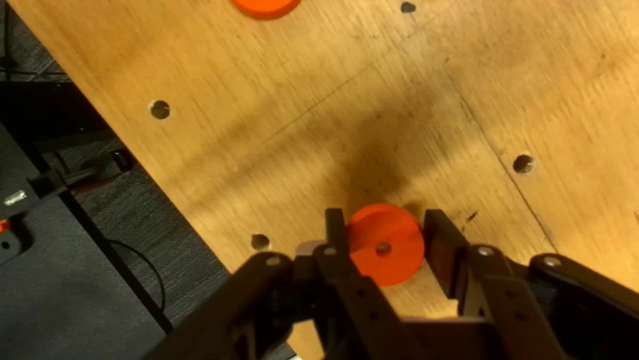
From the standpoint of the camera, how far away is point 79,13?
170 millimetres

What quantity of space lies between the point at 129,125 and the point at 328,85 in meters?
0.097

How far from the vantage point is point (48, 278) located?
340 millimetres

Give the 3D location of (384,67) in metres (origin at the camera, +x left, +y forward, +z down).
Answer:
(-0.029, 0.172, -0.051)

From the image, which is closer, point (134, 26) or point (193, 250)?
point (134, 26)

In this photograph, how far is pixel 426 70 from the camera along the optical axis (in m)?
0.172

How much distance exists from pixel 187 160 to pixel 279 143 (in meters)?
0.046

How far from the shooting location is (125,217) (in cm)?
117.8

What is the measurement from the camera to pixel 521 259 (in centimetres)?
19.3

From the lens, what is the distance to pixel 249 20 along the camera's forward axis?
0.553 ft

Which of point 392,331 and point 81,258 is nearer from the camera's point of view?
point 392,331

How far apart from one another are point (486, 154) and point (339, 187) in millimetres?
71

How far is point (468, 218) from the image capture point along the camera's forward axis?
189 mm

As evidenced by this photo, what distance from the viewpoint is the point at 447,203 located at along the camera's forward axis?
0.613ft

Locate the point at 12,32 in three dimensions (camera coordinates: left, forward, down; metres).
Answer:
(0.828, 1.027, -0.398)

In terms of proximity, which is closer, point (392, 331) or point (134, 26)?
point (392, 331)

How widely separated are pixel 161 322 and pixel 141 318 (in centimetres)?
1.8
